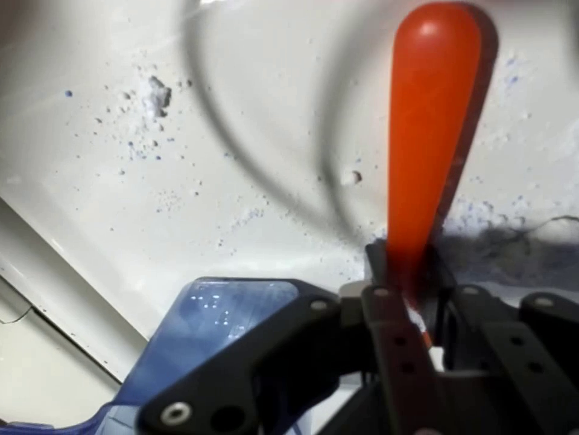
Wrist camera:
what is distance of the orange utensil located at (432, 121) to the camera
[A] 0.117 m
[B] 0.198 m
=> A
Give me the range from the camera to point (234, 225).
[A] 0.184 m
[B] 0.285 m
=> A
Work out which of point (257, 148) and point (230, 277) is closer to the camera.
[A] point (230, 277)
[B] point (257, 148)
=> B
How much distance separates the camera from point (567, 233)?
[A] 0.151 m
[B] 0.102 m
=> A
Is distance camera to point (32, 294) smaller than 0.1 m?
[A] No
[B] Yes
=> A
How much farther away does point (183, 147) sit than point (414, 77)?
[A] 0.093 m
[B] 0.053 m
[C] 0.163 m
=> B
